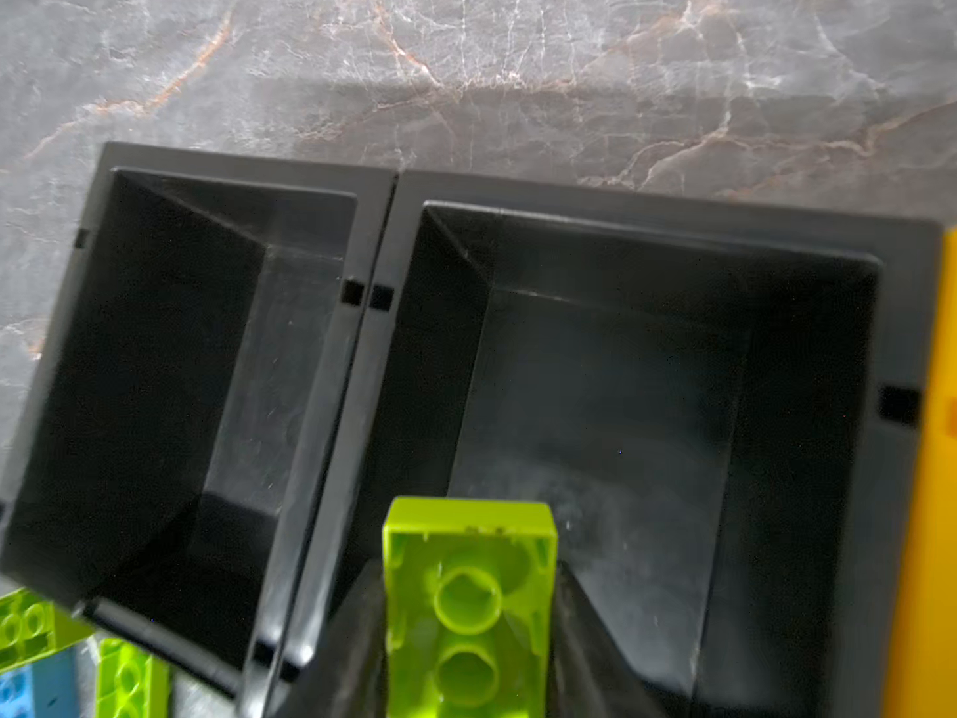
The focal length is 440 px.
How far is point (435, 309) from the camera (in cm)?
13.5
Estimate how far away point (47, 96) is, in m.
0.309
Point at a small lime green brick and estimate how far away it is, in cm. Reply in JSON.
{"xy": [485, 679], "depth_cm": 7.7}
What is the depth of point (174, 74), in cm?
27.3
